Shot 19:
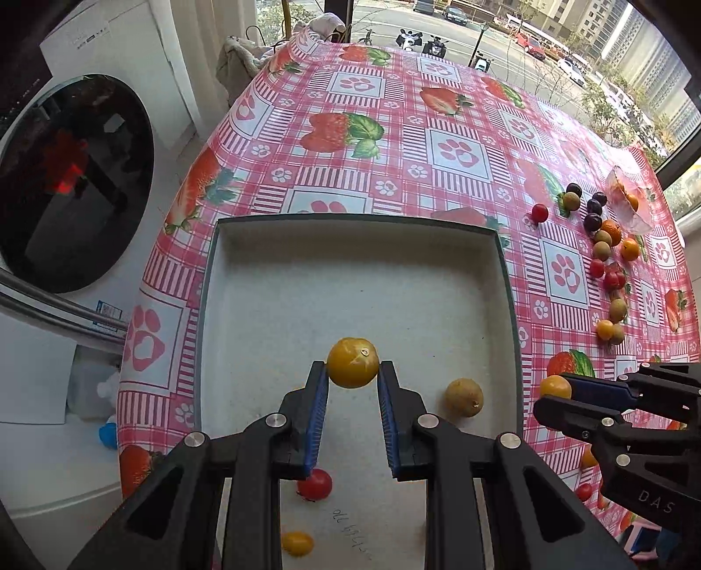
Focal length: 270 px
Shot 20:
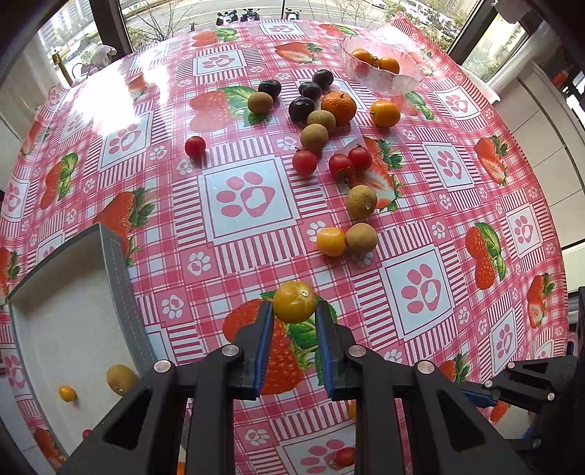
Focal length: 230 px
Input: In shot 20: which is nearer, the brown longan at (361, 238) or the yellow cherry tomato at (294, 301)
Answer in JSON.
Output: {"value": "yellow cherry tomato"}
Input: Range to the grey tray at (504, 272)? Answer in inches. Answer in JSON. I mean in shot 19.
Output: {"value_in": 7.2}
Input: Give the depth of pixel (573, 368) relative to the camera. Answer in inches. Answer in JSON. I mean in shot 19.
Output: {"value_in": 7.6}
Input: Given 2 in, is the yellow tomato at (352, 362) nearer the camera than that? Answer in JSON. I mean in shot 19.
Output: {"value": false}
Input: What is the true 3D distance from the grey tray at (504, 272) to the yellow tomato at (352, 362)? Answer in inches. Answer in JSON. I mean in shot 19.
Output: {"value_in": 5.6}
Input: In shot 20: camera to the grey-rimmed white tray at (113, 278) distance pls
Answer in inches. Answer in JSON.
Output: {"value_in": 5.0}
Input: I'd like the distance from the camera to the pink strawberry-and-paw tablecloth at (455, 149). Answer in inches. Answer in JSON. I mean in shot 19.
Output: {"value_in": 10.0}
